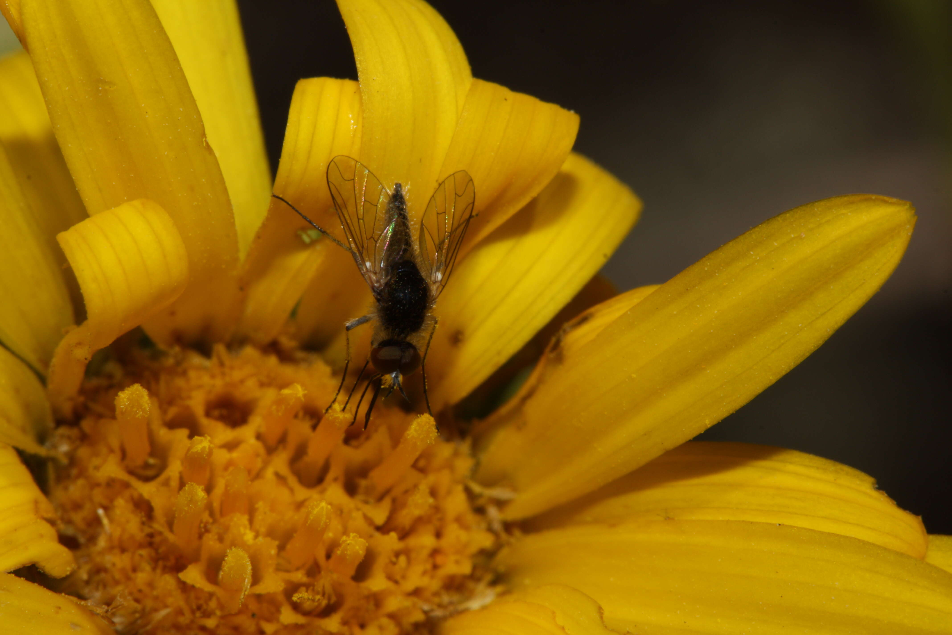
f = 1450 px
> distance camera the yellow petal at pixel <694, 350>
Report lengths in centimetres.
Somewhere near 4.6 centimetres.
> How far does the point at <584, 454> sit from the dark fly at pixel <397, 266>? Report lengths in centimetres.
I get 0.9 centimetres.
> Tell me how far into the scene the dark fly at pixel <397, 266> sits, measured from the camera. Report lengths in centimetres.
5.1 centimetres.
